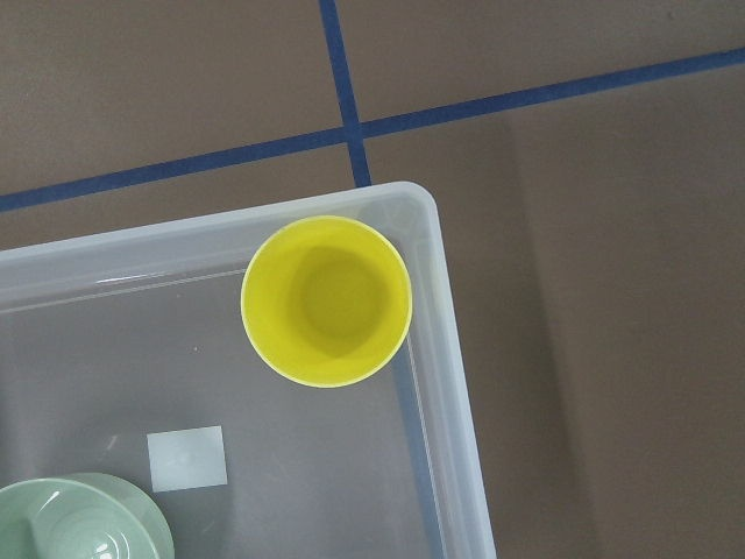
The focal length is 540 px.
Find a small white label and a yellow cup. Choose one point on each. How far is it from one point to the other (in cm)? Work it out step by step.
Small white label: at (185, 457), depth ≈ 32.0 cm
Yellow cup: at (325, 301), depth ≈ 30.4 cm
Difference in the image plane ≈ 12.5 cm
Depth difference = 32.0 - 30.4 = 1.6 cm
Distance = sqrt(difference in the image plane^2 + depth difference^2) = sqrt(12.5^2 + 1.6^2) = 12.6 cm
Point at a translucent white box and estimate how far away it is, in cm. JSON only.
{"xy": [454, 384], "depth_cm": 29.2}
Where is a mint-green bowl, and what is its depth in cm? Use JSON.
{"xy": [76, 517], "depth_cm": 31.7}
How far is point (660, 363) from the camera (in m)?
0.32
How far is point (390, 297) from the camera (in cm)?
28.2
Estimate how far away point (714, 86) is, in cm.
32.8
